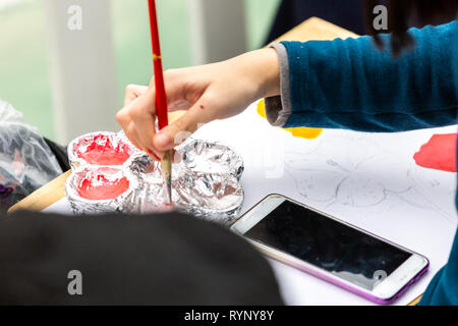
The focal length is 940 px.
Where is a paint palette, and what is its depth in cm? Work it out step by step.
Pixel: (142, 178)
Edge pixels: (73, 172), (242, 188)
Span in pixels = √((242 - 73)² + (188 - 172)²) = 170 px
Physical span ≈ 13.7 cm
Distance from the camera = focal length × physical span / span in pixels = 940 × 13.7 / 170 = 75.8 cm
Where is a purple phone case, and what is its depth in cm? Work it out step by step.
Pixel: (346, 285)
Edge pixels: (244, 214), (405, 289)
Span in pixels = √((405 - 244)² + (289 - 214)²) = 178 px
Physical span ≈ 12.6 cm
Distance from the camera = focal length × physical span / span in pixels = 940 × 12.6 / 178 = 66.5 cm
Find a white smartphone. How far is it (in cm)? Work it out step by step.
Pixel: (331, 248)
Edge pixels: (243, 215), (414, 280)
Span in pixels = √((414 - 243)² + (280 - 215)²) = 183 px
Physical span ≈ 13.5 cm
Distance from the camera = focal length × physical span / span in pixels = 940 × 13.5 / 183 = 69.3 cm
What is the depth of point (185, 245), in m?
0.406
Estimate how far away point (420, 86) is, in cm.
77.4
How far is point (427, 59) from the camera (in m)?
0.772
